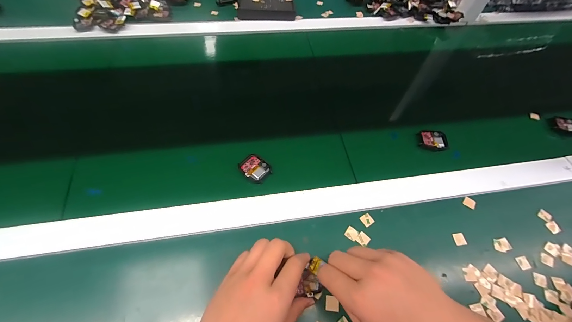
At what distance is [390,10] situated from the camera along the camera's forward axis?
62.2cm

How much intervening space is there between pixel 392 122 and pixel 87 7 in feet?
3.231

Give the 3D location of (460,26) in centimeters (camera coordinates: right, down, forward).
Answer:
(46.1, -35.6, 64.2)

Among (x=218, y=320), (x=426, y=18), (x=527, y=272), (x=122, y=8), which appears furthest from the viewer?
(x=426, y=18)

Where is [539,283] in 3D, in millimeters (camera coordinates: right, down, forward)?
(324, 157, 311)

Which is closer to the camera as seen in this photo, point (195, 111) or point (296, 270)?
point (296, 270)

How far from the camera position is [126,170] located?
1.344 feet

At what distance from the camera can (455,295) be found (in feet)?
0.977

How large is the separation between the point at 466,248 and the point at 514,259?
0.062 metres

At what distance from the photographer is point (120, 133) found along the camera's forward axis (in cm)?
55.6

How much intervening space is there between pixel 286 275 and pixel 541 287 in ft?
1.099

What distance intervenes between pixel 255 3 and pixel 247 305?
63.5 cm

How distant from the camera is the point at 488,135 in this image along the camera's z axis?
594mm

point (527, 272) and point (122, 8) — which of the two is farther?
point (122, 8)

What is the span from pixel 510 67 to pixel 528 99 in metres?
0.157

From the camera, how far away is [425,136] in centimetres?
42.1

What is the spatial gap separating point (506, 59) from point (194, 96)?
1.287 metres

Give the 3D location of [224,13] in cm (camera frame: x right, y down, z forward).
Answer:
(-14.8, -35.7, 58.8)

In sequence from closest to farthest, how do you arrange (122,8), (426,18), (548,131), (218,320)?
1. (218,320)
2. (548,131)
3. (122,8)
4. (426,18)

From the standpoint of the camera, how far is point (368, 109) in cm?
100.9

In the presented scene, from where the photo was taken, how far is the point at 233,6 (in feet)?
1.976

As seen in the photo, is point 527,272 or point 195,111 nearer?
point 527,272

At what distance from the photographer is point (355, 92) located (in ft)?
3.288
